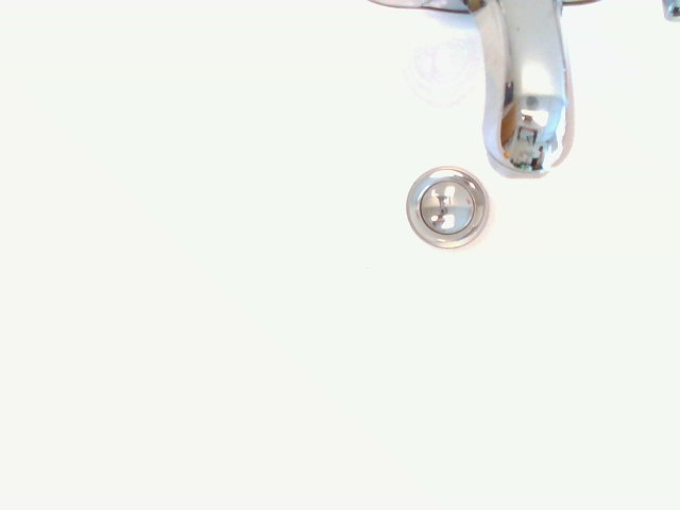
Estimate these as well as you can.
**Can you measure the point at (2, 434) to the point at (389, 220)?
Options: 12.5 inches | 8.6 inches**
12.5 inches

**How far into the scene is the point at (389, 220), counting from the camera?
Options: 47.6 inches | 29.5 inches | 18.3 inches | 11.3 inches**
18.3 inches

**Tell me the distance from the camera to the point at (468, 114).
Options: 18.4 inches | 11.4 inches**
18.4 inches

**What depth does the camera see the point at (468, 61) at?
Options: 10.3 inches | 59.3 inches | 33.1 inches | 18.5 inches**
18.5 inches

**What is the depth value of the point at (313, 210)?
Options: 18.4 inches | 6.3 inches | 10.8 inches**
18.4 inches

**Depth of the point at (2, 434) from the viewer?
Options: 8.7 inches | 18.3 inches**
18.3 inches

**Tell me how far it is between the point at (468, 114) and the point at (468, 61).
Options: 3.3 inches | 1.5 inches | 0.7 inches | 0.3 inches**
1.5 inches

